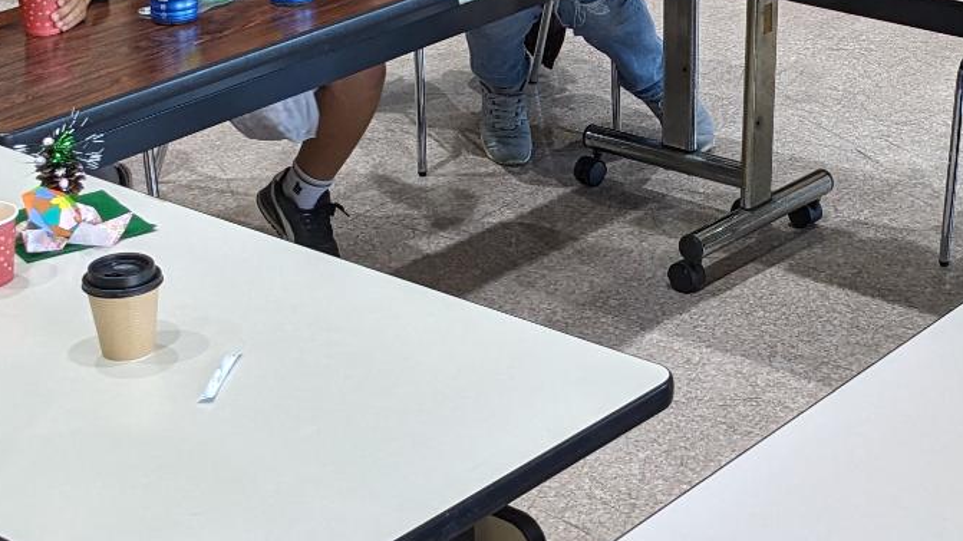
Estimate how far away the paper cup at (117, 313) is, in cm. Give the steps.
Edge pixels: (122, 251), (122, 362)
True size parallel to the image plane ≈ 11.3 cm
Apparent size = 362 − 251 = 111 px
Focal length ≈ 2130 px
Depth = focal length × true size / apparent size = 2130 × 11.3 / 111 = 216.8 cm
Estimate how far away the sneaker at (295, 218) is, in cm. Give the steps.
Edge pixels: (256, 195), (339, 253)
True size parallel to the image plane ≈ 19.2 cm
Apparent size = √((339 − 256)² + (253 − 195)²) = 101 px
Depth = focal length × true size / apparent size = 2130 × 19.2 / 101 = 404.9 cm
